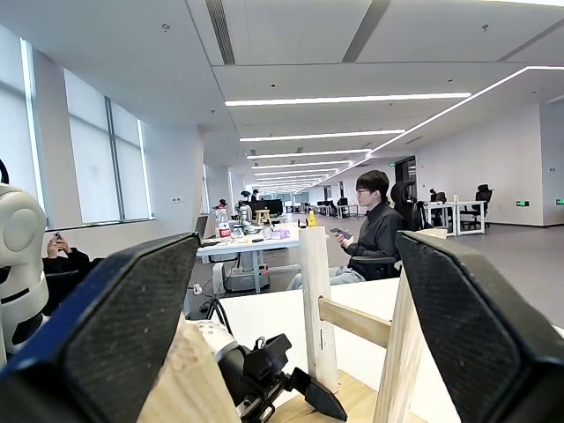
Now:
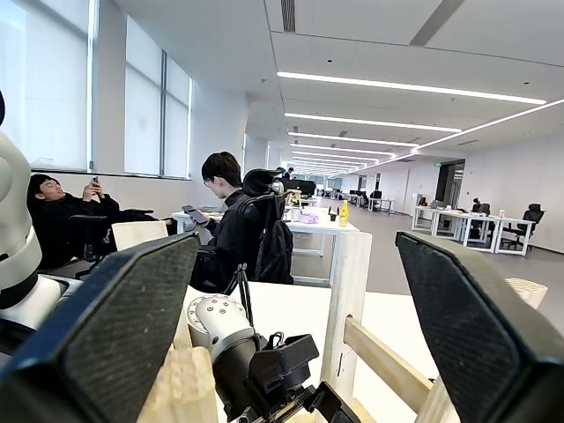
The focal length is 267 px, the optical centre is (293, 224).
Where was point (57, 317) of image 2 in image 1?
on the gripper
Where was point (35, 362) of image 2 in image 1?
on the gripper
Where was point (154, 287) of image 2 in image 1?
on the gripper
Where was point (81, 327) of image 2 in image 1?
on the gripper
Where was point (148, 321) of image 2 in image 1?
on the gripper
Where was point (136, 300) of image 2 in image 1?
on the gripper
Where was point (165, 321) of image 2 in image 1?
on the gripper
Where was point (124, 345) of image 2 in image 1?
on the gripper
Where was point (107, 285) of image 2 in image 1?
on the gripper
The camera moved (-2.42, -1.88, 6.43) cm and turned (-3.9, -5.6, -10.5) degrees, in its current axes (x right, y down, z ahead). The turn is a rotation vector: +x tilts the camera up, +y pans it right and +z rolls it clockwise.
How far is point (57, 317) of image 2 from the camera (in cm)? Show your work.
Same point in image 1: it moves with the camera, so can't triangulate
Depth ≈ 5.3 cm
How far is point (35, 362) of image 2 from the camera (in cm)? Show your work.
Same point in image 1: it moves with the camera, so can't triangulate
Depth ≈ 4.5 cm
